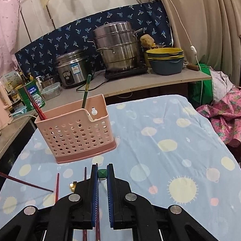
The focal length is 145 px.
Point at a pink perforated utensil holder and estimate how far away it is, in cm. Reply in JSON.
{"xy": [78, 133], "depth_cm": 36.2}
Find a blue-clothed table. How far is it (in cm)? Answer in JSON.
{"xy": [183, 140], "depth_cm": 35.5}
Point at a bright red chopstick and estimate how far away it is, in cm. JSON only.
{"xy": [57, 187], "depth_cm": 34.3}
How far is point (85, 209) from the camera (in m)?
0.07
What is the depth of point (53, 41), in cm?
104.1
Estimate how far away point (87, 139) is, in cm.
37.8
